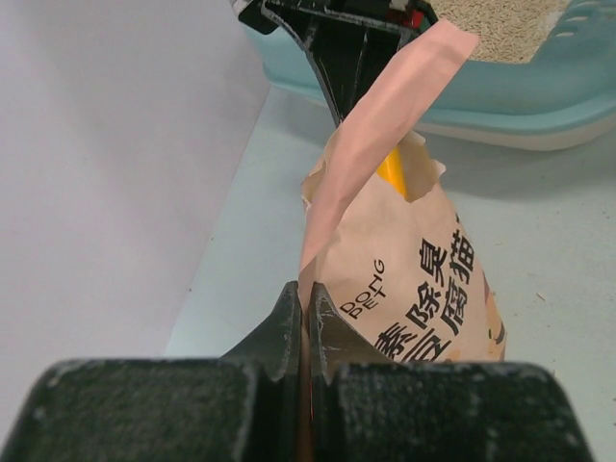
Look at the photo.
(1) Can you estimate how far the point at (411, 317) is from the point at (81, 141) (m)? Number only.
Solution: 0.482
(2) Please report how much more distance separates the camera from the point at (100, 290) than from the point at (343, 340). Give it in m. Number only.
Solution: 0.439
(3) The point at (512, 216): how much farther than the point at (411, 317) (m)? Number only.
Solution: 0.178
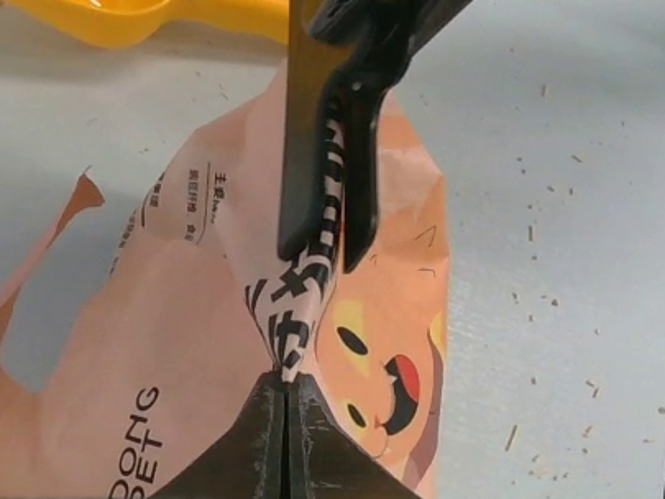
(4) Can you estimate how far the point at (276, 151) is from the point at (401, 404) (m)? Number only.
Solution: 0.090
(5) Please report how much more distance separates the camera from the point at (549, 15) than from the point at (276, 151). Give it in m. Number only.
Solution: 0.209
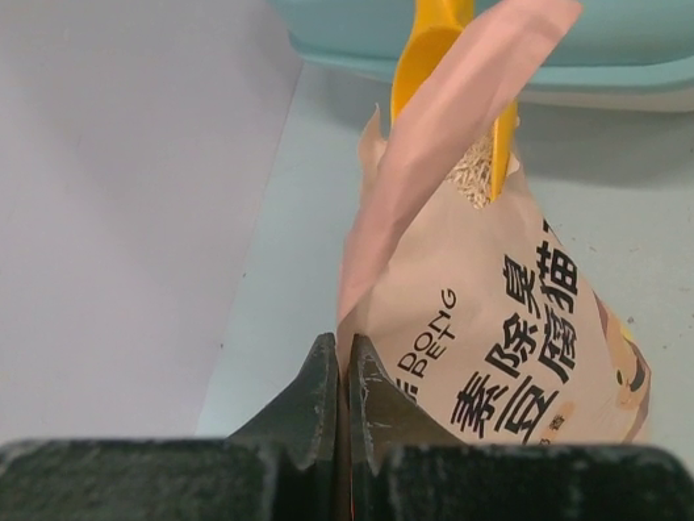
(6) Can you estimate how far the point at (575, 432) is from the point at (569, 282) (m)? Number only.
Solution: 0.061
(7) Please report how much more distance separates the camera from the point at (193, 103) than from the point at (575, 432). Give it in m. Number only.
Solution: 0.383
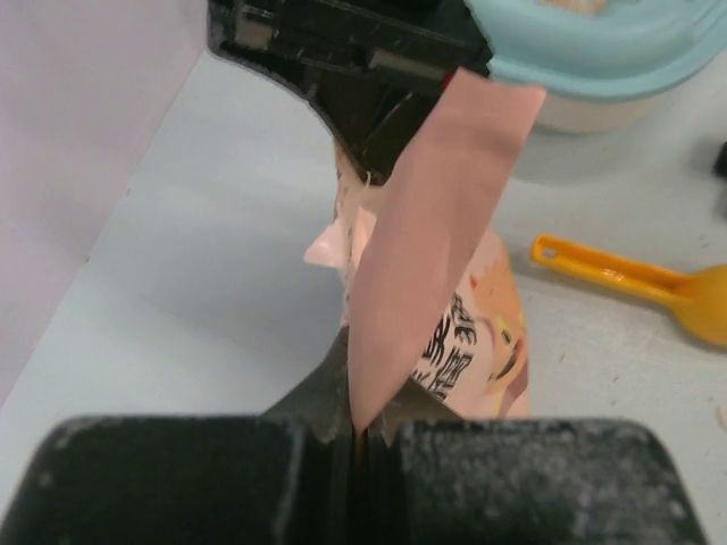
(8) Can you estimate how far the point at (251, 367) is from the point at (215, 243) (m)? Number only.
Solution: 0.142
